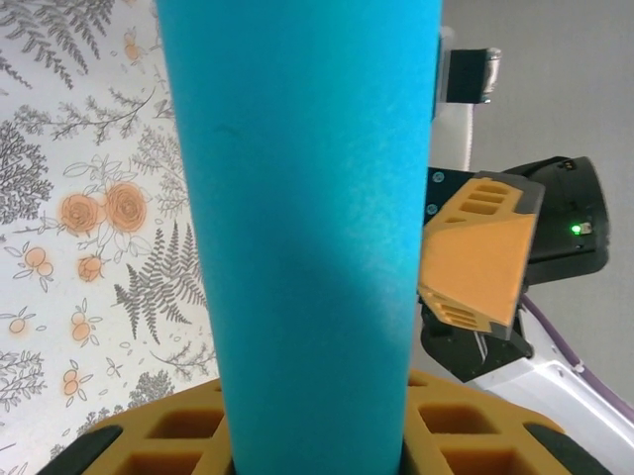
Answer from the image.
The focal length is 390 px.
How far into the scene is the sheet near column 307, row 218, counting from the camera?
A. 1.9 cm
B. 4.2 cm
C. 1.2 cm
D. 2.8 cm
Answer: B. 4.2 cm
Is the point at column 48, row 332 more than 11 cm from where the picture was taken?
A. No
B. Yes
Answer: B. Yes
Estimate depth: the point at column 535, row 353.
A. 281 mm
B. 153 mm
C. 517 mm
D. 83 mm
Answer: A. 281 mm
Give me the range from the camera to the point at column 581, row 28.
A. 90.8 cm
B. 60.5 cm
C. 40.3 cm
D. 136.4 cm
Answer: B. 60.5 cm
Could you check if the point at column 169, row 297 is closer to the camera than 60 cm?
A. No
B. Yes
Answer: B. Yes
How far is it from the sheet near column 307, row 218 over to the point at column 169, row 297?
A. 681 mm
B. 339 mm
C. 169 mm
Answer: B. 339 mm
